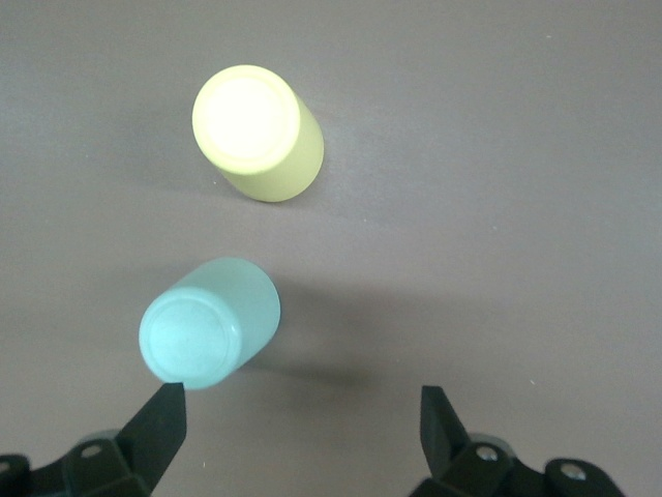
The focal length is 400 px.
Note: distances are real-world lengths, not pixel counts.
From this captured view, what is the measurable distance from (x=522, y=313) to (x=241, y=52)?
0.900ft

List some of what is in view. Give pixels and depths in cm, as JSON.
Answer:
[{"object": "mint cup", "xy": [209, 322], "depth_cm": 20.5}, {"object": "yellow cup", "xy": [260, 133], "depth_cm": 20.3}]

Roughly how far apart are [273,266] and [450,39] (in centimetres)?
20.3

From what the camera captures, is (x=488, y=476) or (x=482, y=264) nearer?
(x=488, y=476)

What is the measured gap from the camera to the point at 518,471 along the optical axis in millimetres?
103

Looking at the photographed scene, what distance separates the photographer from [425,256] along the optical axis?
288mm

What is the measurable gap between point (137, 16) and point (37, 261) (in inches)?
7.49

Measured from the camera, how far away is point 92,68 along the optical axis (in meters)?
0.281

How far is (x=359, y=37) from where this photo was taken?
0.279 meters

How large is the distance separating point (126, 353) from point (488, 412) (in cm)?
27.1

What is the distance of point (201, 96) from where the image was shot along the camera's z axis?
202 millimetres

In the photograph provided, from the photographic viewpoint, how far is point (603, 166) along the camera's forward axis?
282 millimetres

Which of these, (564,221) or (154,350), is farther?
(564,221)

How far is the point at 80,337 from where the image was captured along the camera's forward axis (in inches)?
11.55

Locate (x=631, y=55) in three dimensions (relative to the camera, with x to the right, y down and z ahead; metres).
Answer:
(0.208, -0.136, 0.278)

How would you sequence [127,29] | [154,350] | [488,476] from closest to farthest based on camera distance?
[488,476], [154,350], [127,29]

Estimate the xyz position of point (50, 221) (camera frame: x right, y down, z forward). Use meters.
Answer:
(-0.206, -0.021, 0.288)

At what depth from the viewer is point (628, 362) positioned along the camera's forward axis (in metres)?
0.291
